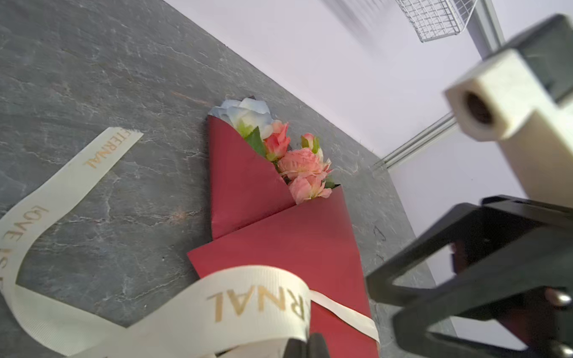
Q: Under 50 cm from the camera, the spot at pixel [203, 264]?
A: yes
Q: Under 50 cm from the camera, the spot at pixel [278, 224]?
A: yes
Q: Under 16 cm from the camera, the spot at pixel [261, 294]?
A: yes
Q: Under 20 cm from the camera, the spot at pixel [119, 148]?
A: no
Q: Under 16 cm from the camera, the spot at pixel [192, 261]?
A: no
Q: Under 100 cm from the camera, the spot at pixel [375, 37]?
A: yes
